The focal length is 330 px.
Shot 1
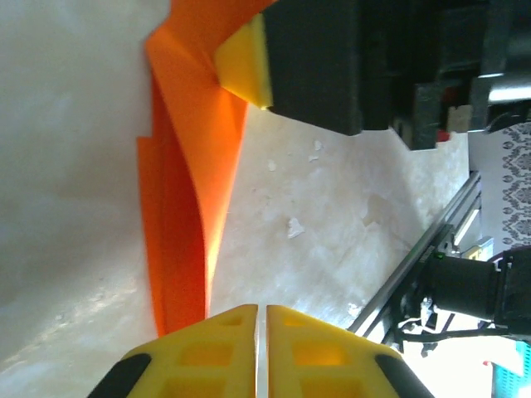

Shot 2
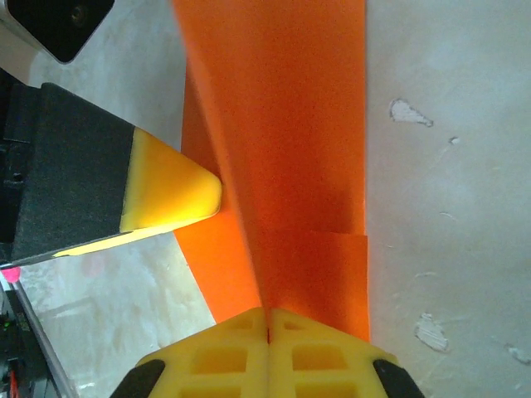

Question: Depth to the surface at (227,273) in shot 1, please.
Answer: About 16.2 cm

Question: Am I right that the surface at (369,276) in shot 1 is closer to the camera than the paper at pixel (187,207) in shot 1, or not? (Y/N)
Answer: N

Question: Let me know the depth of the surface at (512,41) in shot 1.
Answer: About 10.5 cm

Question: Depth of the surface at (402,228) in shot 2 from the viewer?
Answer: About 8.3 cm

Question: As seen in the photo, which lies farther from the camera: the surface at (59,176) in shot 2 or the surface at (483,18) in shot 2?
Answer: The surface at (59,176) in shot 2

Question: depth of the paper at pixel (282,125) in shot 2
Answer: About 11.3 cm

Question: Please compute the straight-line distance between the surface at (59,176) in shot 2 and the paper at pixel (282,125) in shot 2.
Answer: About 7.4 cm

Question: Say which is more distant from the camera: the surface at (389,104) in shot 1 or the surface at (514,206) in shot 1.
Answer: The surface at (514,206) in shot 1

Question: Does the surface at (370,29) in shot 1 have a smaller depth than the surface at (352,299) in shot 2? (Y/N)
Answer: N

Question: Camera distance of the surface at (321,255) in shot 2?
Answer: About 9.8 cm

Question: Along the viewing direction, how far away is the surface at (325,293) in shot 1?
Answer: About 22.9 cm

